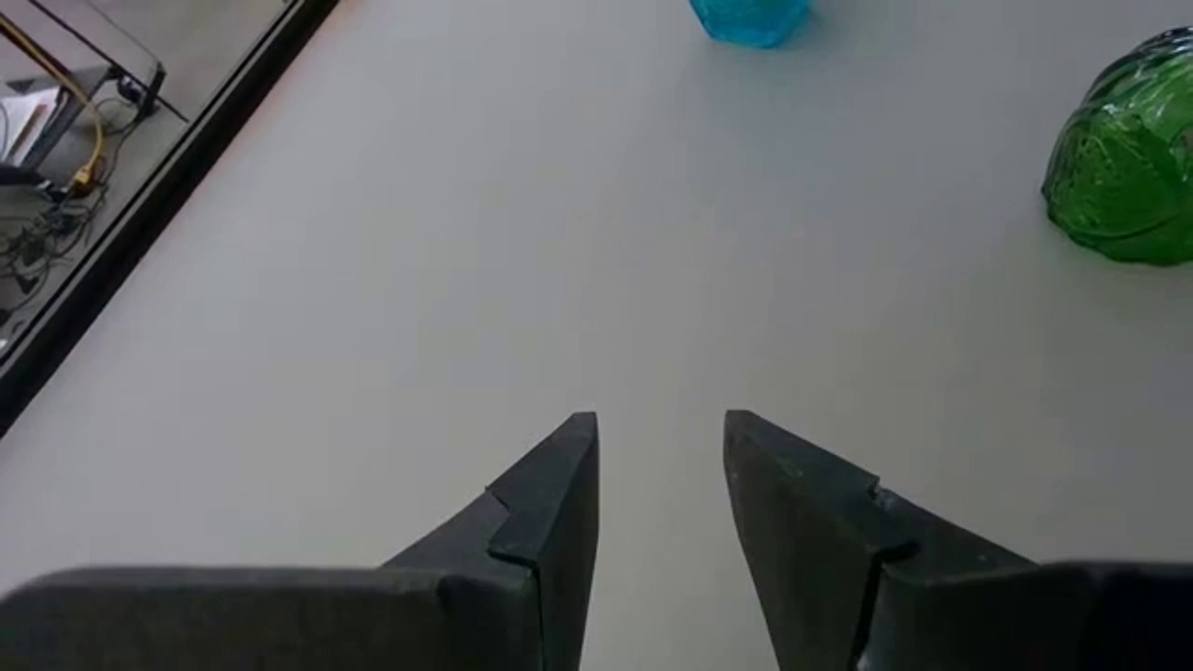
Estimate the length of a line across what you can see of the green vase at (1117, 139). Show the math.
Real size ≈ 6.8 cm
Edges: (1117, 60), (1117, 260)
Apparent size = 260 - 60 = 200 px
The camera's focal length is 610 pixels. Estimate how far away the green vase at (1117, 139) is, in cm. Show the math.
Distance from the camera = focal length * real size / apparent size = 610 * 6.8 / 200 = 20.7 cm
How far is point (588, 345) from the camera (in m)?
0.26
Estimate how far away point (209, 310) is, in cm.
33.3
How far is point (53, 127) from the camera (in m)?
2.14
